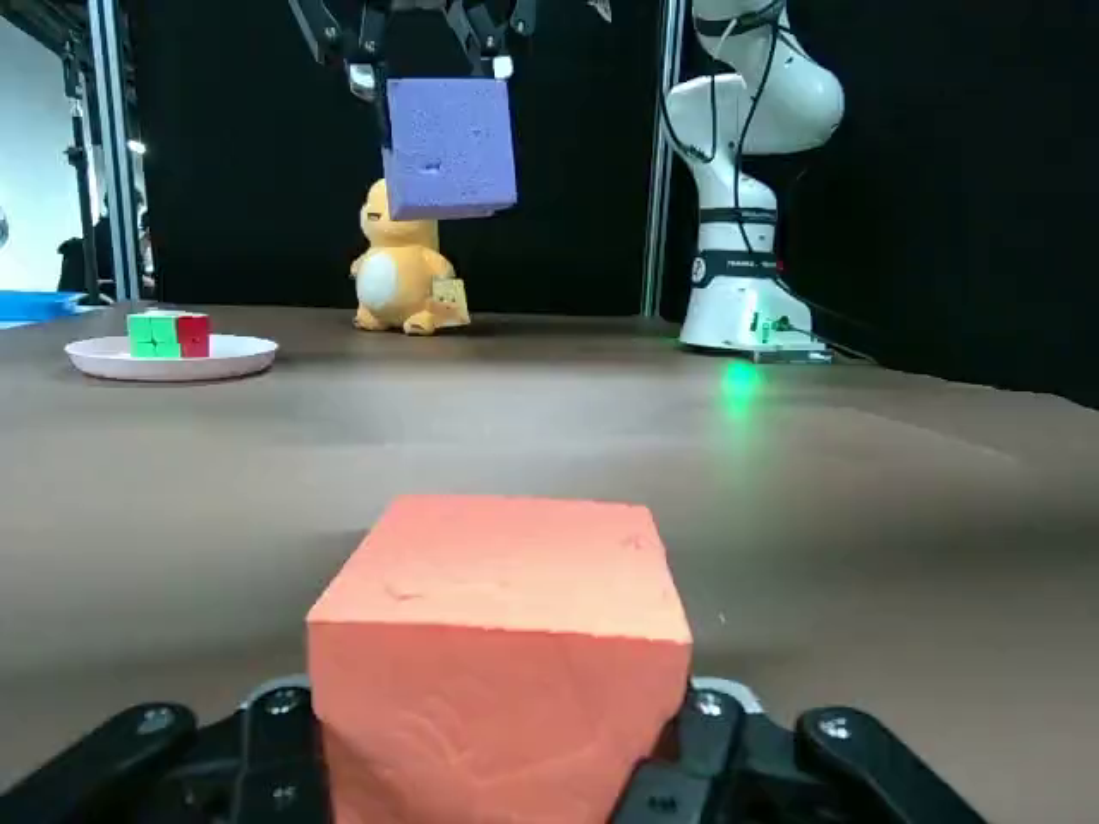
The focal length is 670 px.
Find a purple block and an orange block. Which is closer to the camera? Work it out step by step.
Purple block: pixel (449, 163), depth: about 36.0 cm
Orange block: pixel (502, 639), depth: about 10.0 cm
Comparison: 10.0 < 36.0
Closer to the camera: orange block
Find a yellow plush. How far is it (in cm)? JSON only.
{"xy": [409, 290], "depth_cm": 101.4}
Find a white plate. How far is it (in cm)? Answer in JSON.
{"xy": [100, 356], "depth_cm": 58.9}
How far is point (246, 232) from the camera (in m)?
1.39
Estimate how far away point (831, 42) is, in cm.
102.7
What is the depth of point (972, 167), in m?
0.83
